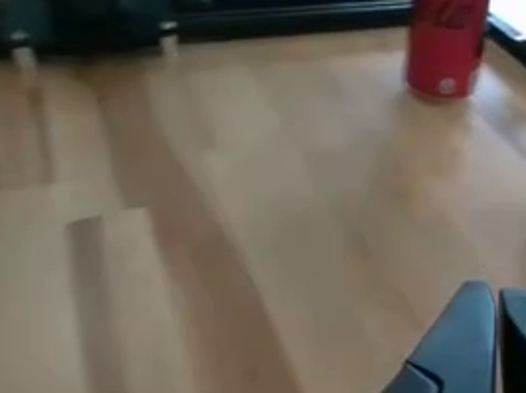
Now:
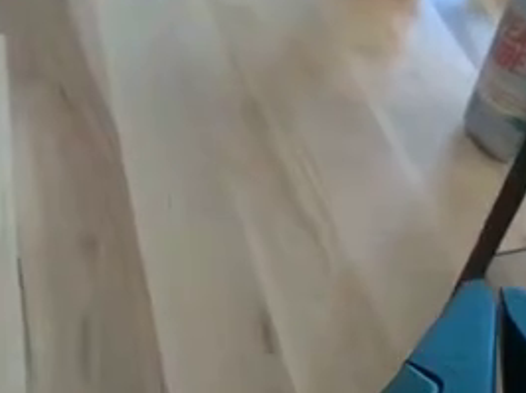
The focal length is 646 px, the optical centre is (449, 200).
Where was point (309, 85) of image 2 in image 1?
[398, 209]
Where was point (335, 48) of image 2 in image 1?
[411, 173]
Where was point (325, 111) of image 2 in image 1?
[416, 230]
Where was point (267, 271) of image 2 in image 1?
hidden
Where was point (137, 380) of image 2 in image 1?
out of view
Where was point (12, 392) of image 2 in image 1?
out of view
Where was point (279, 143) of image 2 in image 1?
[385, 263]
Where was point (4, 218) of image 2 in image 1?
[180, 362]
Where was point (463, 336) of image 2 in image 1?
on the gripper
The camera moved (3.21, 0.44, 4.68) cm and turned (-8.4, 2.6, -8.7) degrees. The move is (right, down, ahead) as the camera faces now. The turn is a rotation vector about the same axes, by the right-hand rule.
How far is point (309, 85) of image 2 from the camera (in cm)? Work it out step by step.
Match in image 1: (398, 209)
Lens distortion: small
Without the rotation = (398, 209) rotated by (8.4, -2.6, 8.7) degrees = (374, 104)
Parallax in x = 374 − 309 = 65 px
Pixels from centre = 374 − 449 = -75 px
Depth = (focal length × move right − pixels from centre × move ahead) ÷ parallax = (646 × 3.21 − (-75) × 4.68) ÷ 65 = (2073.66 − (-351)) ÷ 65 = 2424.66 ÷ 65 = 37.3 cm
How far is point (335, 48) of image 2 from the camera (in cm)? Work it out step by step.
Match in image 1: (411, 173)
Lens distortion: small
Without the rotation = (411, 173) rotated by (8.4, -2.6, 8.7) degrees = (393, 69)
Parallax in x = 393 − 335 = 58 px
Pixels from centre = 393 − 449 = -56 px
Depth = (focal length × move right − pixels from centre × move ahead) ÷ parallax = (646 × 3.21 − (-56) × 4.68) ÷ 58 = (2073.66 − (-262.08)) ÷ 58 = 2335.74 ÷ 58 = 40.3 cm
